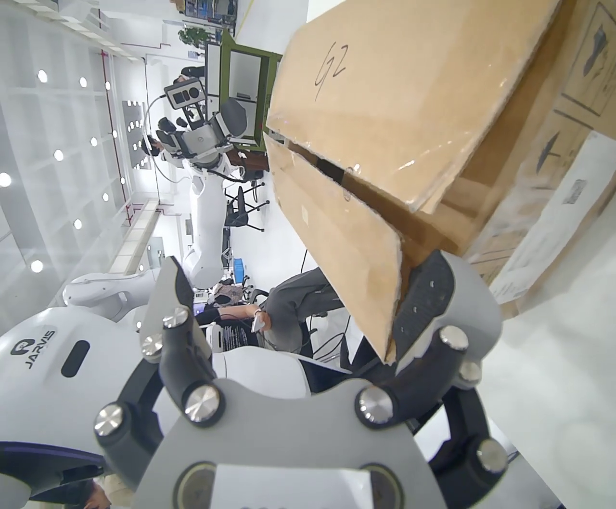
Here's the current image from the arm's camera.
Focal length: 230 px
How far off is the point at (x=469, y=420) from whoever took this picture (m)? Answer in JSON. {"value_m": 0.064}
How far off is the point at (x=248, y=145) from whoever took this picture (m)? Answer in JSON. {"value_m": 2.069}
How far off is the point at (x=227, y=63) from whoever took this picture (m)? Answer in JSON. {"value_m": 1.540}
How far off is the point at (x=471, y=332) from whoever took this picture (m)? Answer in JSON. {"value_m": 0.071}
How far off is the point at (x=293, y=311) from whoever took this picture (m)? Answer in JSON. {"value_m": 1.045}
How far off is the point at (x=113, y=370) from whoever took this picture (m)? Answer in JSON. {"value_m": 0.374}
